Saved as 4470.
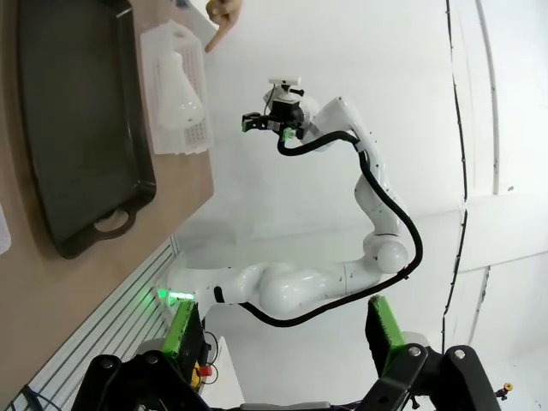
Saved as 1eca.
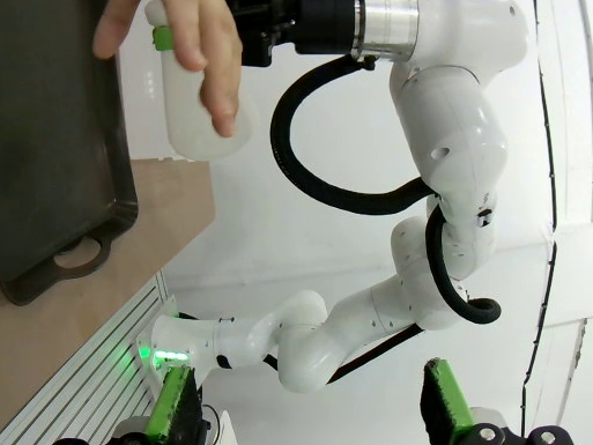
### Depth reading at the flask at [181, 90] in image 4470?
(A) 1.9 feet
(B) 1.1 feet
A

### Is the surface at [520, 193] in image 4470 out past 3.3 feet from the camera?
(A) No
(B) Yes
B

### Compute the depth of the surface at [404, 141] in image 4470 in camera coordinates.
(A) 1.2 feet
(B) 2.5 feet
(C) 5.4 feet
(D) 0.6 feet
C

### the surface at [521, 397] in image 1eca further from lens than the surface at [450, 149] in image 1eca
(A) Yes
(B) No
A

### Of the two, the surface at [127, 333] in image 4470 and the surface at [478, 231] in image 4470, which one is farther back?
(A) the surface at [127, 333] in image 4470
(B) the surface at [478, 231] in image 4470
B

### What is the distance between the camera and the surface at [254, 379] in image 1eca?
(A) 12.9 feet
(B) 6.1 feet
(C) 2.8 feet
B

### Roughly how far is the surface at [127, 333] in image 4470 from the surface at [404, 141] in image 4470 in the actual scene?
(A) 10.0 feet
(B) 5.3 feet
B

